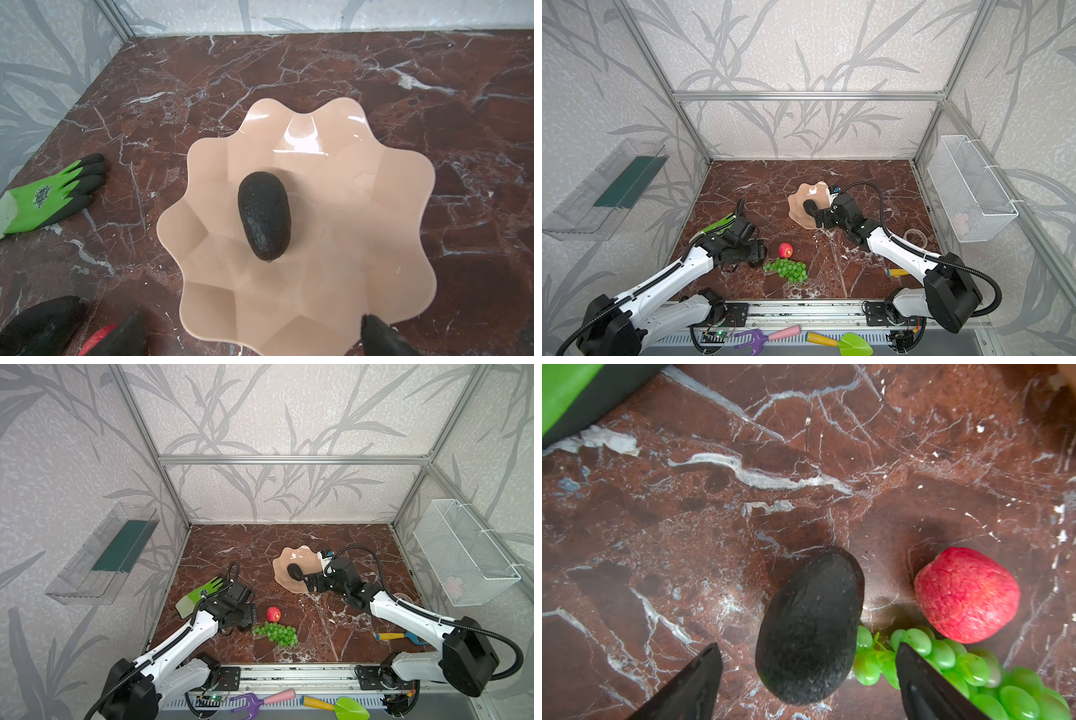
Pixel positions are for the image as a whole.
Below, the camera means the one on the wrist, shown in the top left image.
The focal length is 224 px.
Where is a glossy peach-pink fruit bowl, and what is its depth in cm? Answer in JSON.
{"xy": [369, 189], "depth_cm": 22.7}
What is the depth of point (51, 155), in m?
0.475
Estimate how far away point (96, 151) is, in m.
0.437
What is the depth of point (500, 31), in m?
0.298
